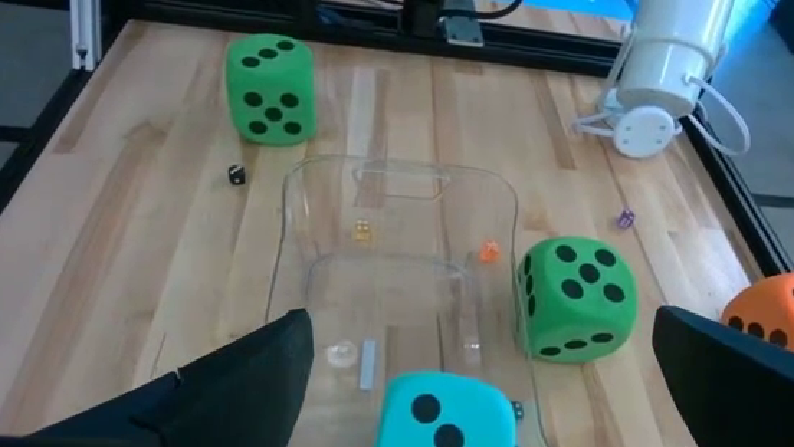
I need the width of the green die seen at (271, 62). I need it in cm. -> 7.6cm
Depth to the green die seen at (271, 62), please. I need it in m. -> 0.438m
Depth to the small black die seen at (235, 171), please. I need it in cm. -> 43.9cm
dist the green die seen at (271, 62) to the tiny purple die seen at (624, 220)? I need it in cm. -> 39.0cm
